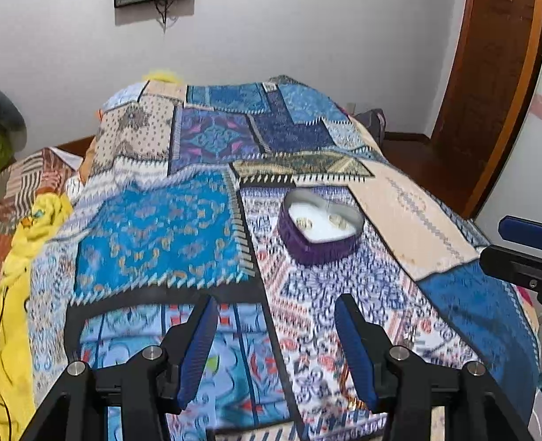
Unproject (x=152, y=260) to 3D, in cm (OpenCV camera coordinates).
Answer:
(-13.0, 4.2, 27.4)

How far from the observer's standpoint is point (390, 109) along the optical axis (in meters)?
1.803

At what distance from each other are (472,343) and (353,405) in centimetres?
13.1

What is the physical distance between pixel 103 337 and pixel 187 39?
4.760 feet

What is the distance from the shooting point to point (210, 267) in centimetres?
28.3

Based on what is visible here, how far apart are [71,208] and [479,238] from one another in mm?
853

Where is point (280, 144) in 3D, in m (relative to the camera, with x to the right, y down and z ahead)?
(0.022, -0.182, 0.636)

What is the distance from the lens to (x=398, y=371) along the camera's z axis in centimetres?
6.5

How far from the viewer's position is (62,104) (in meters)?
1.093

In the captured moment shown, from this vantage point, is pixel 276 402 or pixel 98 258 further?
pixel 98 258

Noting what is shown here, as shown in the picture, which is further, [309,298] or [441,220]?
[441,220]

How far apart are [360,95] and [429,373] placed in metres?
1.931

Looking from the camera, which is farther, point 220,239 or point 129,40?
point 129,40

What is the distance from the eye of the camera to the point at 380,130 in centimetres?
155.6

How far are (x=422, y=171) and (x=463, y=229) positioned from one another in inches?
62.49

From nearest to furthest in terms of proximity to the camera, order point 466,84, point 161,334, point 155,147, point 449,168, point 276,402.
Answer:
point 276,402
point 161,334
point 155,147
point 466,84
point 449,168

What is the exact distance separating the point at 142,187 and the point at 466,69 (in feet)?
7.219

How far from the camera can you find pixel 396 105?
1.794 meters

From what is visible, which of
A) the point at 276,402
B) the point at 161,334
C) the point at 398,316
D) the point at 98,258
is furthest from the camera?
the point at 98,258

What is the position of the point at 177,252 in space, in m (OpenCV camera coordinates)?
(-0.106, 0.036, 0.293)

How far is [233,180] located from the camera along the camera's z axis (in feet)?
1.313

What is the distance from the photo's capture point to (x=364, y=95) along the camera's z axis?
167.8 centimetres

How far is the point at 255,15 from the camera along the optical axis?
1.156m
